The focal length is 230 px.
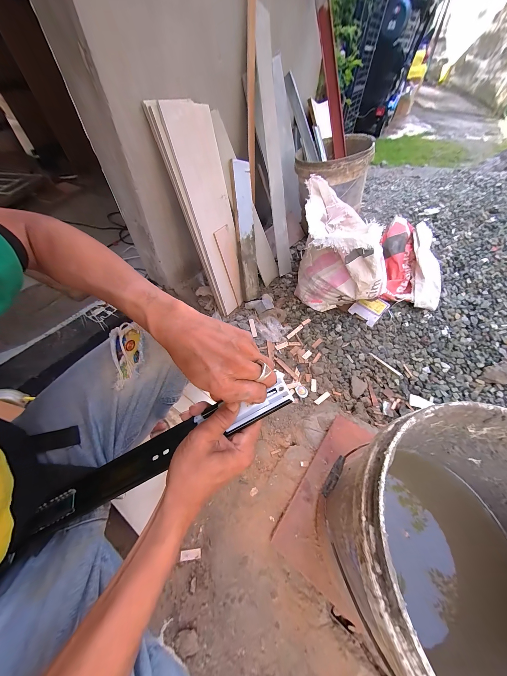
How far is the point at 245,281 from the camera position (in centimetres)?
89.2

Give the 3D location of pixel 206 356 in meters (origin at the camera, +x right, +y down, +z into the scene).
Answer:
(-0.046, 0.018, 0.220)

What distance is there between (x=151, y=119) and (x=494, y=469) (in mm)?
985

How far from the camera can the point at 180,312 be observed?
0.24 meters

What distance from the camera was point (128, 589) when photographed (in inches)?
7.30

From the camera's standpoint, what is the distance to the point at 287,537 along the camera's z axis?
45.0cm

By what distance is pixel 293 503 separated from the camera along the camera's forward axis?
0.48 m

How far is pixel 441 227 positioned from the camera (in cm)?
102.6

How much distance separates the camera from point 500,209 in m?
1.07

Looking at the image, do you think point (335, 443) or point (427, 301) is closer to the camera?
point (335, 443)

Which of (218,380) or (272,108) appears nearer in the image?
(218,380)

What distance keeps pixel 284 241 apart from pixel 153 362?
804mm

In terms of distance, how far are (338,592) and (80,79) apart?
112.4 cm

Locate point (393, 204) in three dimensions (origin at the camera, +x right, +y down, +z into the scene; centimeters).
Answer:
(73.3, -69.9, 118.8)

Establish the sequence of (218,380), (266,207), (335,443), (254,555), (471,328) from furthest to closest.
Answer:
(266,207) > (471,328) > (335,443) > (254,555) > (218,380)

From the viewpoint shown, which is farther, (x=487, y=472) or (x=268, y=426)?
(x=268, y=426)

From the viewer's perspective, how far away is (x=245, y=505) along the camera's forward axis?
0.50 metres

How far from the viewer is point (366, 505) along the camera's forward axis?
24.2 centimetres

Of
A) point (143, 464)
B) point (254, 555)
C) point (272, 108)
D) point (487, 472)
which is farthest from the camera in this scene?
point (272, 108)

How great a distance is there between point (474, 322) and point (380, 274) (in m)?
0.46

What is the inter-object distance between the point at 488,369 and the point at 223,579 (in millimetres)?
960

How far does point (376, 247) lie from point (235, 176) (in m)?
0.49

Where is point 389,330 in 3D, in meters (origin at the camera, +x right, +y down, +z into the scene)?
(0.504, -0.029, 0.840)
